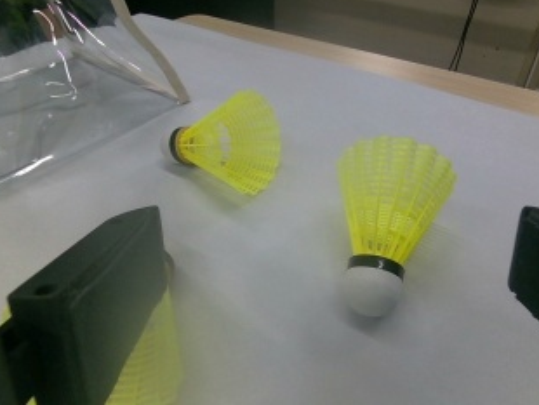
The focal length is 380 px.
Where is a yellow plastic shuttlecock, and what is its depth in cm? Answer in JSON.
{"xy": [397, 176], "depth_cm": 18.5}
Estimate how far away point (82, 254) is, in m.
0.069
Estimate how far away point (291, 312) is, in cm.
18.2
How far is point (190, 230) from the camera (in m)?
0.225
